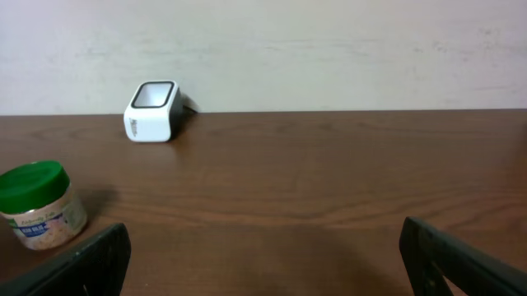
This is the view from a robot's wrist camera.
**Left or right of the gripper: the jar @ x=43, y=210?**
left

**Approach-axis distance from fingertips to the jar @ x=43, y=210, please. (in centimetres)**
around 15.1 cm

